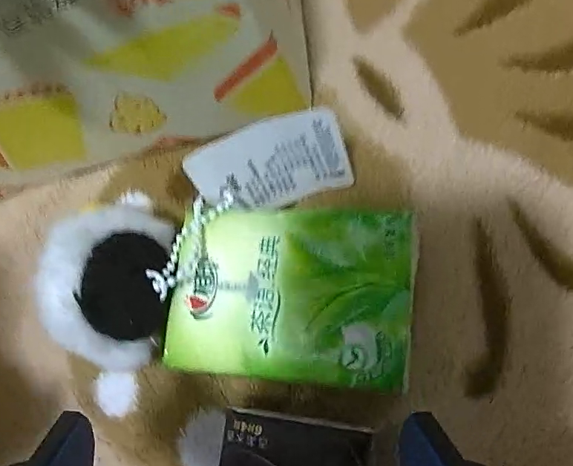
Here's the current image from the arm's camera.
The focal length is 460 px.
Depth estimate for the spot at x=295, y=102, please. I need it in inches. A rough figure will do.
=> around 7 inches
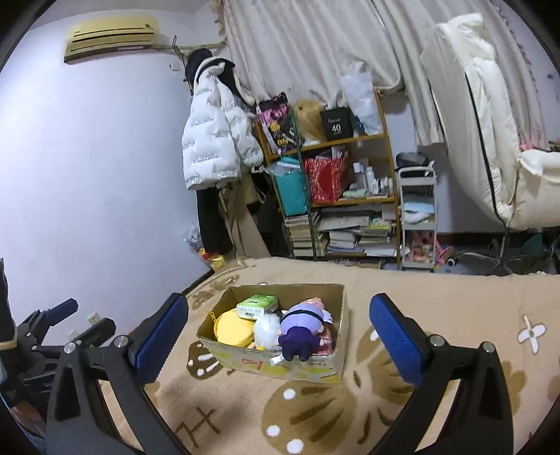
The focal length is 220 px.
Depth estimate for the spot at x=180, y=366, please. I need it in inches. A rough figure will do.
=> around 15 inches
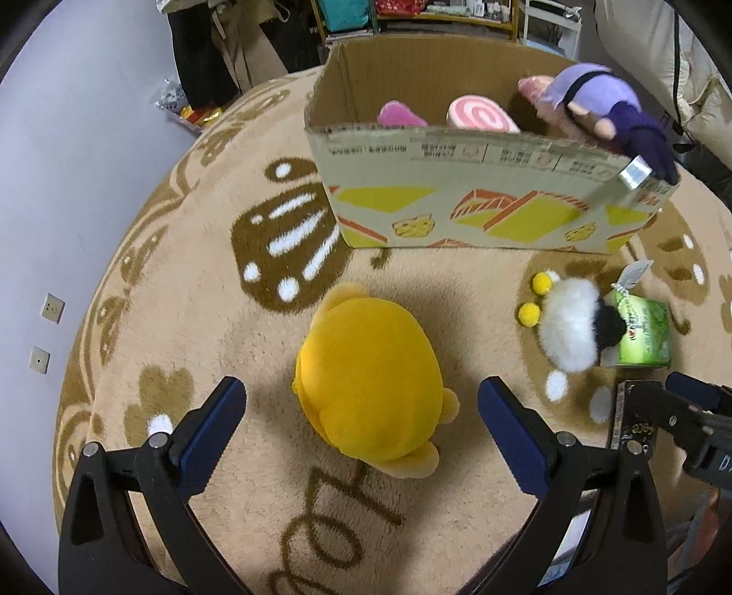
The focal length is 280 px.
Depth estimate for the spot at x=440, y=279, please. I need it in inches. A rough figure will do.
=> around 8 inches
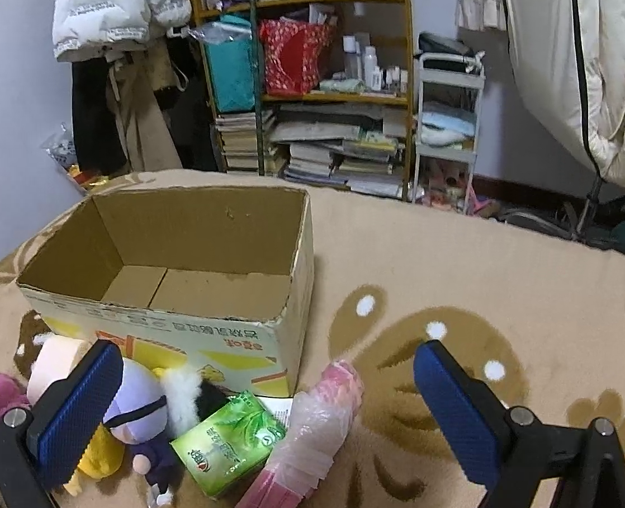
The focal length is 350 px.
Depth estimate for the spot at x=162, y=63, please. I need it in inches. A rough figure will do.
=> around 40 inches
